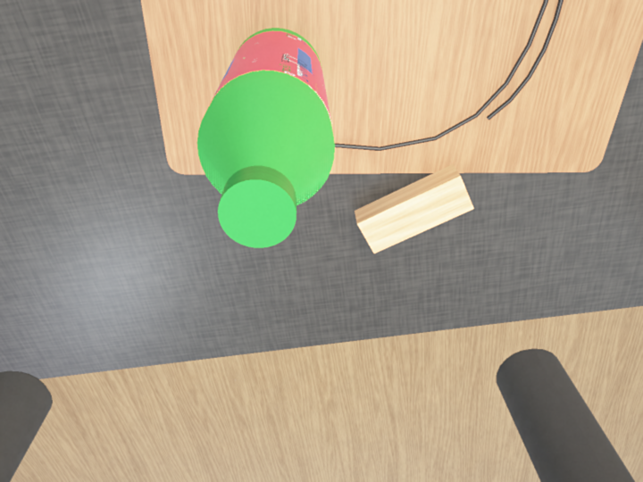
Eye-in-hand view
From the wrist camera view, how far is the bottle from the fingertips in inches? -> roughly 5.0 inches
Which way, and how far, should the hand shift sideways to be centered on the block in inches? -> Maybe 3.8 inches right.
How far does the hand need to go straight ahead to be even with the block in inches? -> 11.3 inches.
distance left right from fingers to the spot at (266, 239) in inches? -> 0.3 inches left to line up with the spot at (266, 239).
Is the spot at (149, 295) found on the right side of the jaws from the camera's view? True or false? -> False
